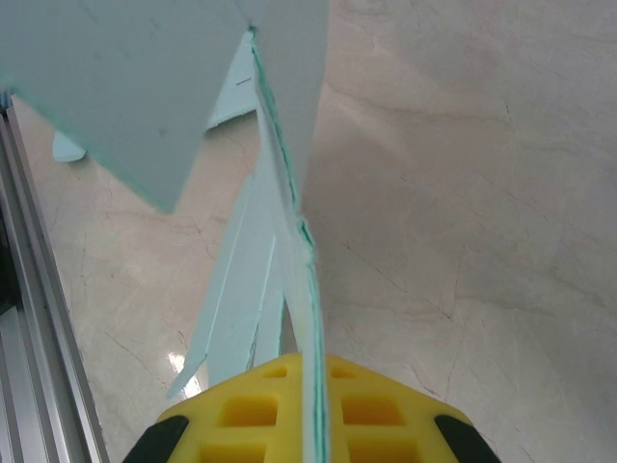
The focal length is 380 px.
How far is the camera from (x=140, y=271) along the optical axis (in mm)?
367

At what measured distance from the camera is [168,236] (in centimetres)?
37.6

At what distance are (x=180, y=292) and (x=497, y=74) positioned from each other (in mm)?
364

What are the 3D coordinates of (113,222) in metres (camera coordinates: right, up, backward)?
(-0.204, 0.011, -0.404)

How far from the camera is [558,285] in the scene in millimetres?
269

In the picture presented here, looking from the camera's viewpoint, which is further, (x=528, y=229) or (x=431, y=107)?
(x=431, y=107)

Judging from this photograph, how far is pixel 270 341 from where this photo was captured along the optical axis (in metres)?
0.299

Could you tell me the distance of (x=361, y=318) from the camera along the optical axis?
0.294m

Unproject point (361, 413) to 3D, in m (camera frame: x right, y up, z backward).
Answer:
(0.011, -0.034, -0.071)

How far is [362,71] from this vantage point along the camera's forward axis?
40.8 centimetres

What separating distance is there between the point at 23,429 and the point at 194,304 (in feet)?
0.583

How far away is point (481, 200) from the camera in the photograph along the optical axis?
31.1 centimetres

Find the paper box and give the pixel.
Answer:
(125, 87)

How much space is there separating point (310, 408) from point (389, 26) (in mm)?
459

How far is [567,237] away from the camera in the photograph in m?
0.281

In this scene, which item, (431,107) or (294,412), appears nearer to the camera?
(294,412)

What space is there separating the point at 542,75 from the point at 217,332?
0.374 meters

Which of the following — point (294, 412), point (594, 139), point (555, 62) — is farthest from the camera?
point (555, 62)
